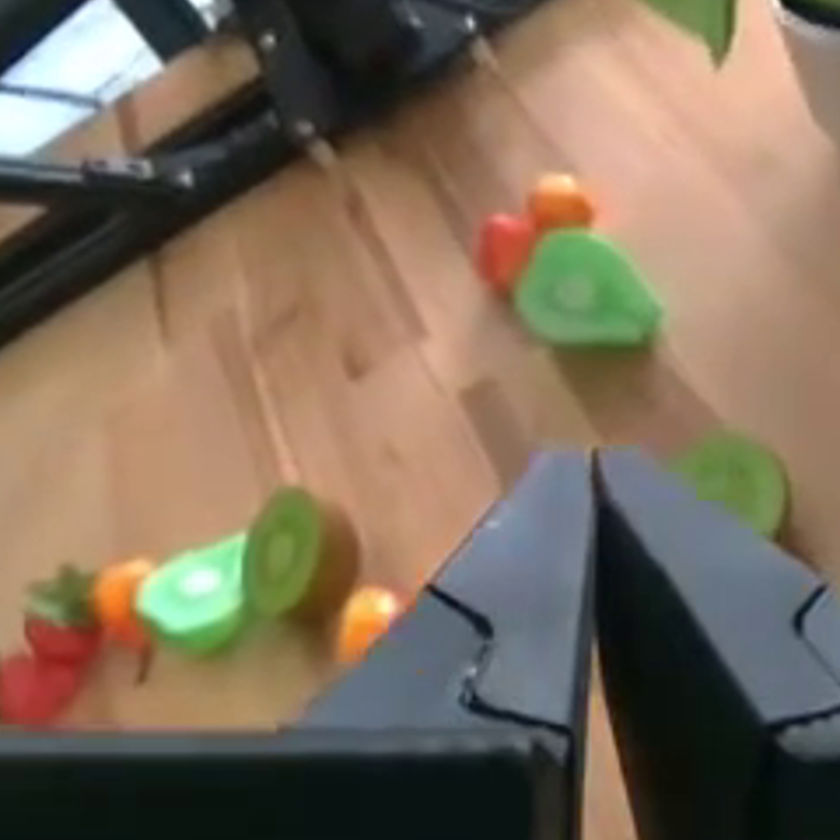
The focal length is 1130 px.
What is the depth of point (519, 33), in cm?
64.4
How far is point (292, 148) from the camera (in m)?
0.656
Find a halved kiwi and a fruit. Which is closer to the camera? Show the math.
Halved kiwi: pixel (733, 470), depth ≈ 38.3 cm
Fruit: pixel (306, 551), depth ≈ 43.6 cm
Depths: 38.3 < 43.6
Answer: halved kiwi
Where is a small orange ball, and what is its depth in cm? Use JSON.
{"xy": [561, 208], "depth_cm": 50.5}
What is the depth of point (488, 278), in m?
0.517
